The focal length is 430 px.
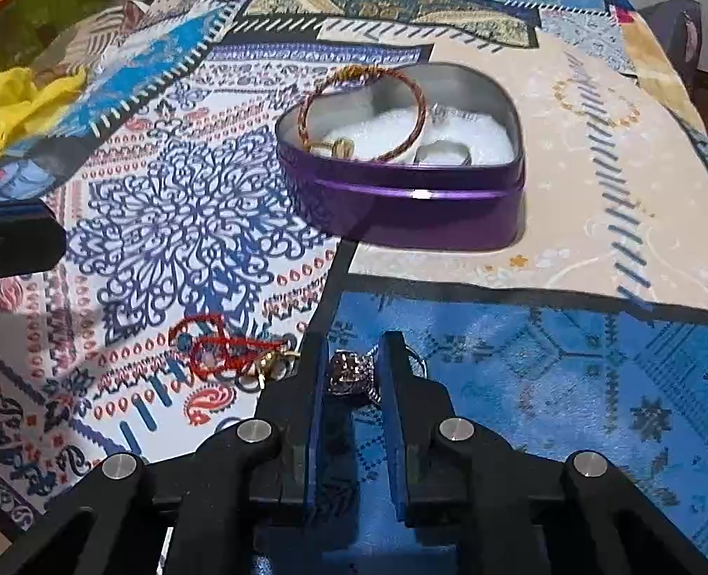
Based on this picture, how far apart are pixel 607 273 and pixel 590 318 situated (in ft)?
0.071

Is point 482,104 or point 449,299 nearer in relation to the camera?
point 449,299

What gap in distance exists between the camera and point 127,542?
0.055 metres

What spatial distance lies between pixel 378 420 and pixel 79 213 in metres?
0.170

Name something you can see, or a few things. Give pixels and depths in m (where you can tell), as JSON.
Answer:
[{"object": "purple heart-shaped tin", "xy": [409, 204], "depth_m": 0.141}, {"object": "braided bangle", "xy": [363, 113]}, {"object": "ring", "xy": [353, 373]}, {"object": "bedspread", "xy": [606, 197], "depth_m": 0.155}]

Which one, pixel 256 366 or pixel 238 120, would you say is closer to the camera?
pixel 256 366

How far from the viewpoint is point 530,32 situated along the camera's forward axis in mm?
279

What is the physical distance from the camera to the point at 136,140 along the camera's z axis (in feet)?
0.744

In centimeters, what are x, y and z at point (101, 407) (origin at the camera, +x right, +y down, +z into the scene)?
(-8.5, 4.3, 12.8)

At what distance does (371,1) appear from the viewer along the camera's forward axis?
0.949ft

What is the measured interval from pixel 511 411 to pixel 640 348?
0.149 ft

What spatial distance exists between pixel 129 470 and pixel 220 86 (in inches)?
10.48

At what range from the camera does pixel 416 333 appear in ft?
0.435

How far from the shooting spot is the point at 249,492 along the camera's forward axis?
0.229 ft

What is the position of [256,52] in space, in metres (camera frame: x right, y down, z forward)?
(-0.071, -0.169, 0.277)

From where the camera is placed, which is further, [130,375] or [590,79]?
[590,79]

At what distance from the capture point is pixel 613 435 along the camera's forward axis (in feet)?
0.320

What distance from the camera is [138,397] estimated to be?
0.131 meters
